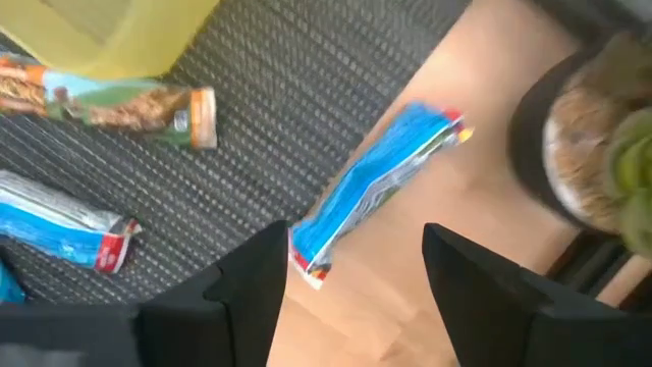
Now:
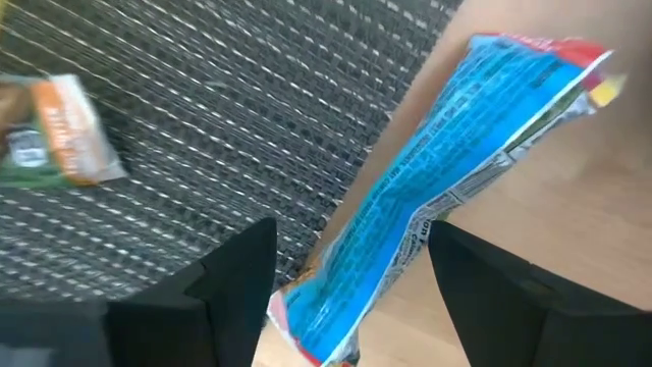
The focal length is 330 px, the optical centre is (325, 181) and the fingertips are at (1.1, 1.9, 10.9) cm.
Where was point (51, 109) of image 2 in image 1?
[196, 103]
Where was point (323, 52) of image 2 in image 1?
[334, 99]
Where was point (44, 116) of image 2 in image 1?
[192, 106]
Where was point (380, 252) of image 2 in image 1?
[347, 202]
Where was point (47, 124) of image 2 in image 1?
[192, 110]
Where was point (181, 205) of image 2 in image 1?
[241, 169]
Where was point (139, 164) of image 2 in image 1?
[224, 142]
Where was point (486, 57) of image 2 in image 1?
[412, 111]
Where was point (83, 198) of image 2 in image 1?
[187, 156]
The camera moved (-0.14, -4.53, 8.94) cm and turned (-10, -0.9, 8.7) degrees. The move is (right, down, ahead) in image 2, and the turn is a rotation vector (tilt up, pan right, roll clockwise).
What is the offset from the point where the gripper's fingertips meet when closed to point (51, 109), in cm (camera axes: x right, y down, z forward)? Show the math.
Same point in image 1: (196, 103)
Lens distortion: small
With the camera's turn undone = (196, 103) rotated by (10, 0.9, -8.7) degrees = (180, 62)
Parallax in x = 180 - 51 = 129 px
Pixels from centre = 180 - 325 = -145 px
Depth = (focal length * move right - pixels from centre * move ahead) / parallax = (330 * (-0.14) - (-145) * 8.94) / 129 = (-46.2 - (-1296.3)) / 129 = 1250.1 / 129 = 9.7 cm
Right of the camera: about -8.2 cm
Down from the camera: about -2.1 cm
Offset = (right, down, depth) - fingertips = (-8.2, -2.1, 9.7) - (1.1, 1.9, 10.9) = (-9.3, -4.0, -1.2) cm
Would the fingertips close on that exact spot? no
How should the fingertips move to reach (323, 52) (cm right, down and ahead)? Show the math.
Same point in image 1: (334, 99)
Lens distortion: small
With the camera's turn undone = (334, 99) rotated by (10, 0.9, -8.7) degrees = (322, 34)
Parallax in y = 34 - 52 = -18 px
Pixels from centre = 34 - 181 = -147 px
Depth = (focal length * move down - pixels from centre * move ahead) / parallax = (330 * (-4.53) - (-147) * 8.94) / (-18) = (-1494.9 - (-1314.18)) / (-18) = -180.72 / (-18) = 10.0 cm
Right of the camera = (x - centre x) * depth / focal length = (323 - 325) * 10.0 / 330 = -0.1 cm
Down from the camera = (y - centre y) * depth / focal length = (52 - 181) * 10.0 / 330 = -3.9 cm
Offset = (right, down, depth) - fingertips = (-0.1, -3.9, 10.0) - (1.1, 1.9, 10.9) = (-1.2, -5.8, -0.9) cm
Would the fingertips close on that exact spot? no
